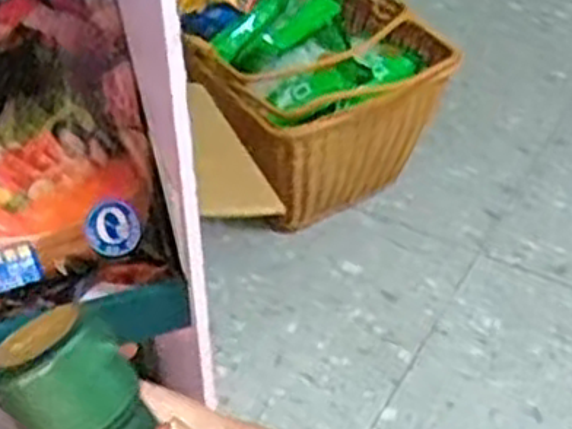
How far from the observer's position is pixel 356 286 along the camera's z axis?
1454 millimetres

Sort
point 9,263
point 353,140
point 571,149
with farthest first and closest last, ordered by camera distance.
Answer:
1. point 571,149
2. point 353,140
3. point 9,263

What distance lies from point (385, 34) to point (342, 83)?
5.89 inches

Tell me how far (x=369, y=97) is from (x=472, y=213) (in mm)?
324

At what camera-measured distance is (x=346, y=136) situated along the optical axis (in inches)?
55.34

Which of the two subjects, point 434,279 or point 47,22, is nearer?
point 47,22

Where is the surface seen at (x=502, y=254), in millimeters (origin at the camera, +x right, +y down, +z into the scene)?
(335, 63, 1515)

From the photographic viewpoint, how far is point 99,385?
0.214 metres

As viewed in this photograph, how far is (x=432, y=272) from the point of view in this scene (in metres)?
1.483

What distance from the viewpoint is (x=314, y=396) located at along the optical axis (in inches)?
50.84

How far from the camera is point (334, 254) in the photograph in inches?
59.23

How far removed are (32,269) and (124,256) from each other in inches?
2.27

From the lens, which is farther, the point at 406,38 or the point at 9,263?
the point at 406,38

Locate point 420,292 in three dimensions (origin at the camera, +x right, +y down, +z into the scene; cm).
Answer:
(20.1, 11.7, 145.0)

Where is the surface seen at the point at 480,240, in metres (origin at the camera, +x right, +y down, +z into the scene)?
(0.309, 0.041, 1.551)

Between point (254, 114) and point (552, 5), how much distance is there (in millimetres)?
1065

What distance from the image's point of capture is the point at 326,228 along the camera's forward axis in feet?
5.086

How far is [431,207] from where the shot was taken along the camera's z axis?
5.243 ft

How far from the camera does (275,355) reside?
1347 mm

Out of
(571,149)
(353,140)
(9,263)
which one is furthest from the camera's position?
(571,149)

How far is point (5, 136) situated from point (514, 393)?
35.50 inches

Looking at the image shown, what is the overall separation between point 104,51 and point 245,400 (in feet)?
2.481
